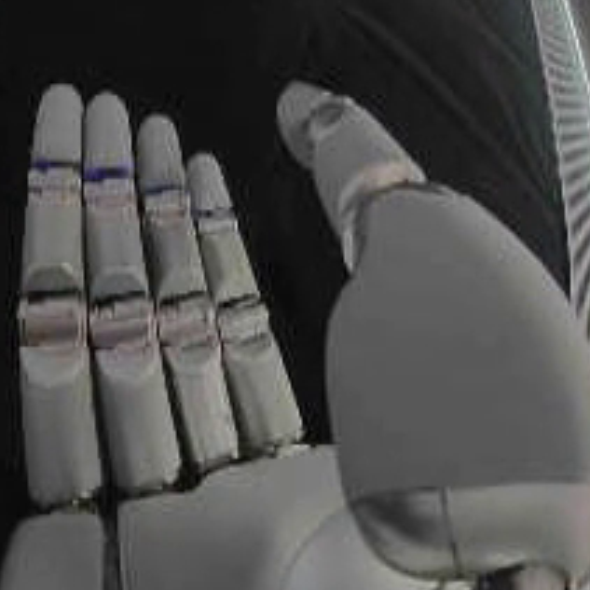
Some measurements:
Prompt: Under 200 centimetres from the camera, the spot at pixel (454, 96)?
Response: Yes.

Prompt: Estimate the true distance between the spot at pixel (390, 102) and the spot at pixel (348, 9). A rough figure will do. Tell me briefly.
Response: They're about 22 centimetres apart.

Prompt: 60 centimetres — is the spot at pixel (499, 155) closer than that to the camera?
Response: No.

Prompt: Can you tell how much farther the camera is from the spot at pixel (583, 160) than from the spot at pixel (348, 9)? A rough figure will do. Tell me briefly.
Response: 63 centimetres.

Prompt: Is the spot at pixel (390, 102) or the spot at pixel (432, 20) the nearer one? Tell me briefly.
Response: Going with the spot at pixel (390, 102).

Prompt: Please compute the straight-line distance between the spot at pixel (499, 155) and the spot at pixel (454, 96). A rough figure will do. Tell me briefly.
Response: I get 26 centimetres.

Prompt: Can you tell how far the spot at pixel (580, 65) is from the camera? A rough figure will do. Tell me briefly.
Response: Its depth is about 149 centimetres.

